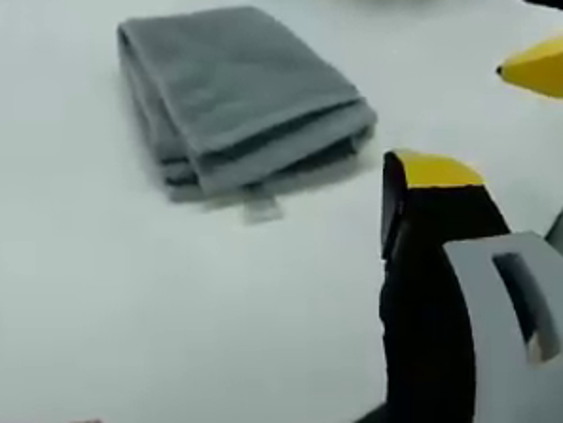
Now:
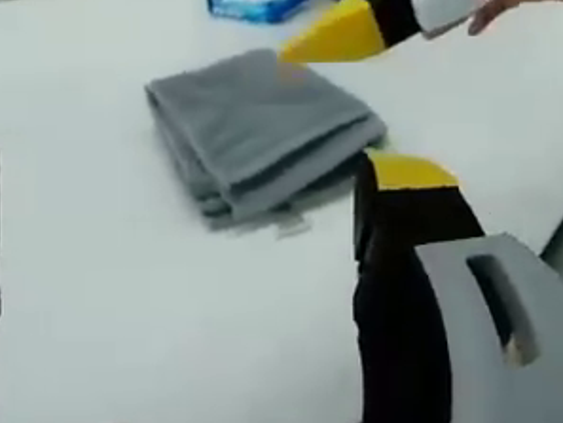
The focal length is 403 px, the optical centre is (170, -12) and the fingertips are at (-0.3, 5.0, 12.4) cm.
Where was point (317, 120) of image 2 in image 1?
[305, 95]
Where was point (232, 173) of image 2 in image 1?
[205, 139]
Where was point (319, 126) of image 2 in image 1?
[307, 102]
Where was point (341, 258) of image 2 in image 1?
[326, 250]
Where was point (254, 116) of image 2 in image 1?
[234, 79]
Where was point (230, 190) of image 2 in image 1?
[200, 158]
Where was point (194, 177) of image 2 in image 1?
[162, 136]
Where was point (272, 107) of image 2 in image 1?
[253, 72]
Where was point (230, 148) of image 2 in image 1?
[205, 111]
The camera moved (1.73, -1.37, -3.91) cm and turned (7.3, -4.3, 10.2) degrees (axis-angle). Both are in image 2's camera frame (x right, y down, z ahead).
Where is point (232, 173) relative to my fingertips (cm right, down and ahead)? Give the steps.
Same point in image 1: (205, 139)
Lens distortion: noticeable, but triangulation still works here
Without the rotation = (205, 139) rotated by (-7.3, 4.3, -10.2) degrees = (272, 191)
Disparity in x = 272 − 232 = 40 px
Pixels from centre = 272 − 170 = 102 px
Depth = (focal length × move right − pixels from centre × move ahead) ÷ disparity = (403 × 1.73 − 102 × (-3.91)) ÷ 40 = (697.19 − (-398.82)) ÷ 40 = 1096.01 ÷ 40 = 27.4 cm
Right of the camera ≈ 4.6 cm
Down from the camera ≈ 13.7 cm
From the fingertips = (right, down, depth) − fingertips = (4.6, 13.7, 27.4) − (-0.3, 5.0, 12.4) = (4.9, 8.7, 15.0) cm
Would closing now pinch that exact spot? no
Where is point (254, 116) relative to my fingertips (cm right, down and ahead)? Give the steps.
Same point in image 1: (234, 79)
Lens distortion: small
Without the rotation = (234, 79) rotated by (-7.3, 4.3, -10.2) degrees = (289, 120)
Disparity in x = 289 − 254 = 35 px
Pixels from centre = 289 − 170 = 119 px
Depth = (focal length × move right − pixels from centre × move ahead) ÷ disparity = (403 × 1.73 − 119 × (-3.91)) ÷ 35 = (697.19 − (-465.29)) ÷ 35 = 1162.48 ÷ 35 = 33.2 cm
Right of the camera ≈ 7.3 cm
Down from the camera ≈ 11.1 cm
From the fingertips = (right, down, depth) − fingertips = (7.3, 11.1, 33.2) − (-0.3, 5.0, 12.4) = (7.6, 6.1, 20.8) cm
Would closing now pinch that exact spot? no
